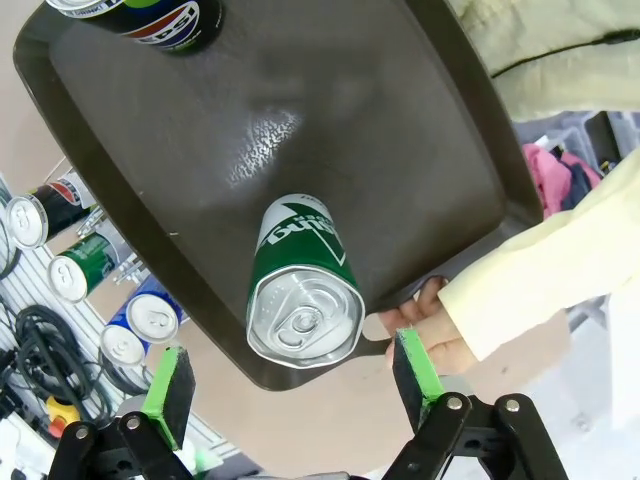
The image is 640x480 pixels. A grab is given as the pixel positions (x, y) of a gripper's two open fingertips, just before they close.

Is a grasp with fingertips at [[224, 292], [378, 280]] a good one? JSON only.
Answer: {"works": true}

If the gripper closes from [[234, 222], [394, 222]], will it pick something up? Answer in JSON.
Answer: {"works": false, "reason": "slips"}

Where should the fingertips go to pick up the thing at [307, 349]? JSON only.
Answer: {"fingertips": [[227, 296], [375, 282]]}

